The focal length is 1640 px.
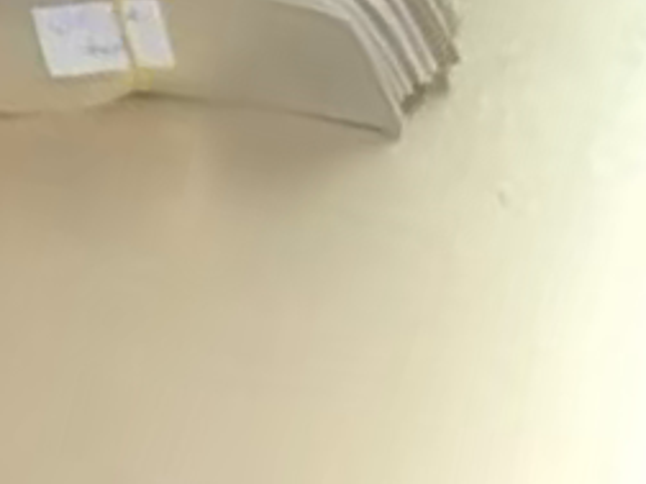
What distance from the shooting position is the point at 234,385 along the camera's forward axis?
0.411 meters

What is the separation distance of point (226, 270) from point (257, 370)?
0.037 metres

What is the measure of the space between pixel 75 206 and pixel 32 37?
4.8 cm

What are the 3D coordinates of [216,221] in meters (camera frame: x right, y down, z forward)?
(-0.029, -0.006, 0.449)

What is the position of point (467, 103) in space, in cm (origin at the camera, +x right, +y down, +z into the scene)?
(4.1, -4.0, 46.8)

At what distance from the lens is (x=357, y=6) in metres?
0.437

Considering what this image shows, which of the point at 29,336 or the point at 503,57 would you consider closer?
the point at 29,336

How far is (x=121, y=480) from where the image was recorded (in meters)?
0.389

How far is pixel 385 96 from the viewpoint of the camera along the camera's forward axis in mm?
451

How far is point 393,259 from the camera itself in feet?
1.432

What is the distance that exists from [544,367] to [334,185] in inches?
3.35

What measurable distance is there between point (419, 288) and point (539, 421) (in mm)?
52

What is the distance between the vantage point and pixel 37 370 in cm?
41.6

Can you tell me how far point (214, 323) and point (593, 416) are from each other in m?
0.101

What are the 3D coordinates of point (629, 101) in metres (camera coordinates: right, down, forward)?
(0.087, -0.040, 0.464)

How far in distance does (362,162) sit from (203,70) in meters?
0.051

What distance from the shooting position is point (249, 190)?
0.456 meters

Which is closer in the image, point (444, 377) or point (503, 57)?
point (444, 377)

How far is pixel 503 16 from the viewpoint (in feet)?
1.611

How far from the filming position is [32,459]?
0.394 m

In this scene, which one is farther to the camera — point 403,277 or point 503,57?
point 503,57
